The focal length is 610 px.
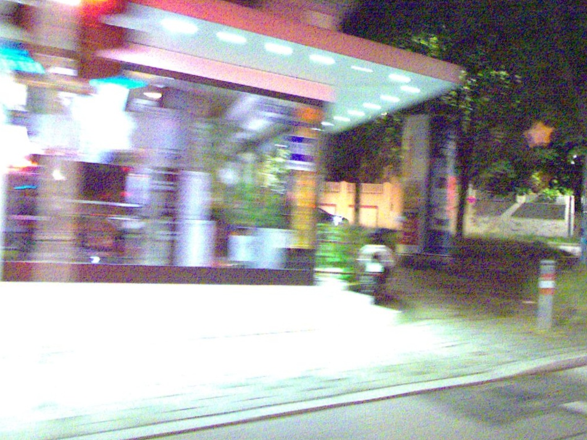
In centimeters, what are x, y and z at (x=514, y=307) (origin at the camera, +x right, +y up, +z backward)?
(328, -126, -927)

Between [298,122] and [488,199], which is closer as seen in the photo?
[298,122]

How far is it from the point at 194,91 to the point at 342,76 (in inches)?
71.6

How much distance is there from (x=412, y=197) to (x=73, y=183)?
1130 centimetres

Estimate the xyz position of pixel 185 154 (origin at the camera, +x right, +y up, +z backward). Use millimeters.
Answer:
(-1225, 703, -6732)

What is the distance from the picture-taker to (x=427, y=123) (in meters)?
16.3

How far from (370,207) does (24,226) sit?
40273 mm

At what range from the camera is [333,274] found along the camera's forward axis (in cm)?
1038

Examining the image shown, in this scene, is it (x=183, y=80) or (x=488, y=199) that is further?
(x=488, y=199)

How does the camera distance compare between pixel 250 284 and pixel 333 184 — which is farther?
pixel 333 184

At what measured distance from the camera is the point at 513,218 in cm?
4508

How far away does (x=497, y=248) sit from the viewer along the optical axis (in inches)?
806

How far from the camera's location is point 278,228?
744cm

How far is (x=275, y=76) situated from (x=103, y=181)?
2346 mm

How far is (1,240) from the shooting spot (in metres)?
5.98

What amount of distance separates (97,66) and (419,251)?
41.9 feet

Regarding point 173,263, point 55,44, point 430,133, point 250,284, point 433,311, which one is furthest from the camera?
point 430,133

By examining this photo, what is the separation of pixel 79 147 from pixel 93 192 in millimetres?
1405

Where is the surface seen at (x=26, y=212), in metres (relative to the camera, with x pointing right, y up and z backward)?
(-3.30, 0.09, -7.28)

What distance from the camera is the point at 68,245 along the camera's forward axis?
21.5 ft

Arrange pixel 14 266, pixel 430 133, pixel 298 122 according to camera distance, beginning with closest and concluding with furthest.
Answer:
pixel 14 266
pixel 298 122
pixel 430 133

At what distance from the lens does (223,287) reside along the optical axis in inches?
270

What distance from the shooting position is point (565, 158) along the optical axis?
38330mm
